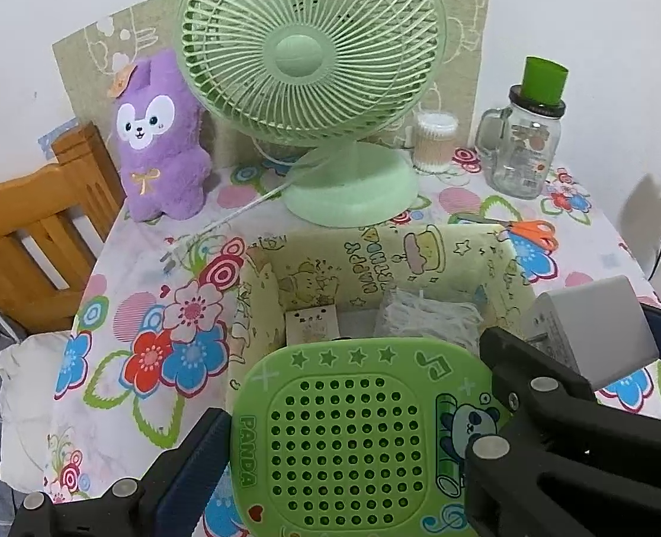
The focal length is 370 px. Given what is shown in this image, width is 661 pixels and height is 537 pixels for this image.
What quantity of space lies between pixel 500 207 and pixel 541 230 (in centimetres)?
6.2

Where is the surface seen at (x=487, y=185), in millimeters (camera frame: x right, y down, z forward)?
(212, -119, 458)

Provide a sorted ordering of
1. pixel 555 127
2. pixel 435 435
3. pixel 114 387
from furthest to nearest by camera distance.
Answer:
pixel 555 127 → pixel 114 387 → pixel 435 435

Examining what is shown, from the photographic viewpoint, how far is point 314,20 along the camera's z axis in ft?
0.692

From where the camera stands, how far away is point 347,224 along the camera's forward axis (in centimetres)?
41.5

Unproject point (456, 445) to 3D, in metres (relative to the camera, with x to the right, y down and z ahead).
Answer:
(0.037, 0.053, 0.096)

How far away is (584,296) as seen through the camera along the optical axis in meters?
0.105

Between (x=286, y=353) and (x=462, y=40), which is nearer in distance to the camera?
(x=286, y=353)

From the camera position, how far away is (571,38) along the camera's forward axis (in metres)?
0.382

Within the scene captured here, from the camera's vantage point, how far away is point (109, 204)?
19.80 inches

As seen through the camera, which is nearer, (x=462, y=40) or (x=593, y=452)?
(x=593, y=452)

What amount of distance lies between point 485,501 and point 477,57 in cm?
53.8

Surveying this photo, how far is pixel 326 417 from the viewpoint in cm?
10.5

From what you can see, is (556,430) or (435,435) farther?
(435,435)

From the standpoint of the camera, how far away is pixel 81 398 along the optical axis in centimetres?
29.5

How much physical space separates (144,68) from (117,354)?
13.75 inches

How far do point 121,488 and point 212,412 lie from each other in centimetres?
4.1

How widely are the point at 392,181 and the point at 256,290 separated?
25.9 cm

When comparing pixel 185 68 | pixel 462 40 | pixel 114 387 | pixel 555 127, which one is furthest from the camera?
pixel 462 40

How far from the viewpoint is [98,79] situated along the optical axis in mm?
392

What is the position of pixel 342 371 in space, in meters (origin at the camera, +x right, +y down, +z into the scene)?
(0.003, 0.032, 0.112)

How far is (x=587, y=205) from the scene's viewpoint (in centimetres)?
42.6

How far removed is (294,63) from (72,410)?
0.377 metres
